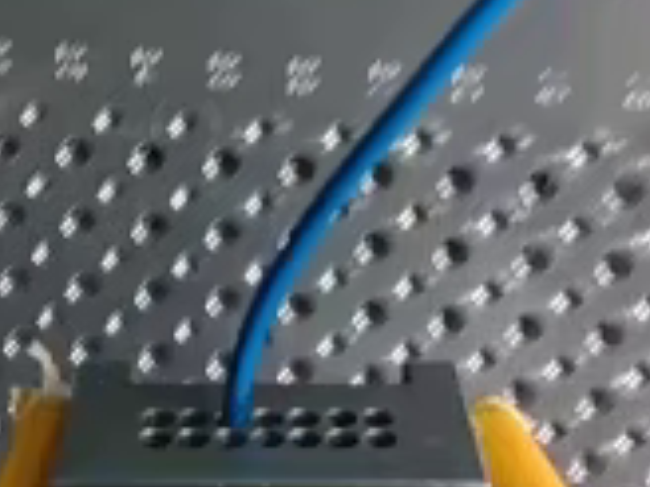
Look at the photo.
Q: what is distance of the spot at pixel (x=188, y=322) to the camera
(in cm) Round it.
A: Around 33 centimeters
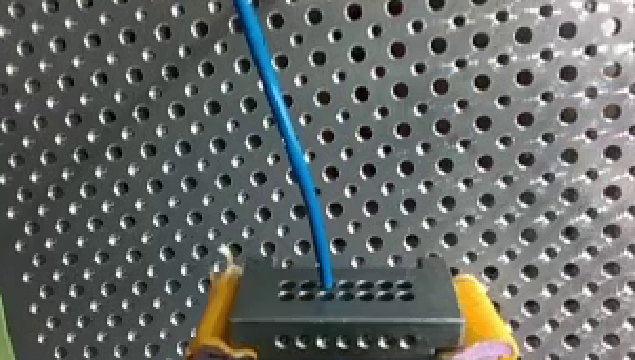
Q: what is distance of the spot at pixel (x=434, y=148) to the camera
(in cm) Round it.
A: Around 32 centimeters
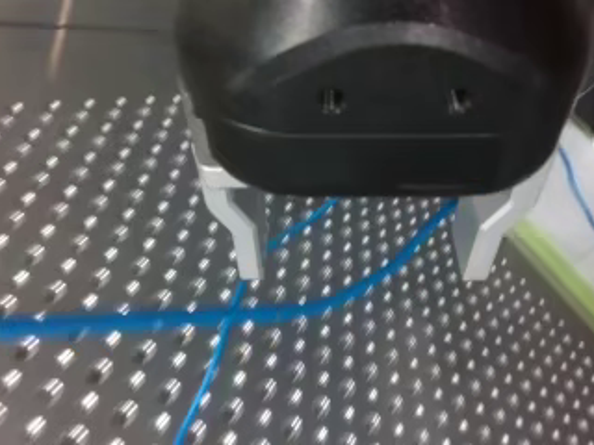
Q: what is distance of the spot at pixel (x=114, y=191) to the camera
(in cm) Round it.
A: Around 29 centimeters
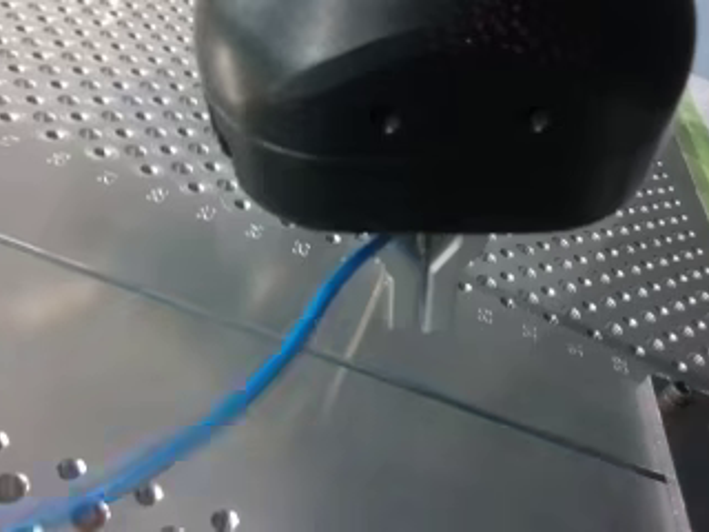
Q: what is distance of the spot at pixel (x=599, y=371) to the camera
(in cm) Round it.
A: Around 27 centimeters
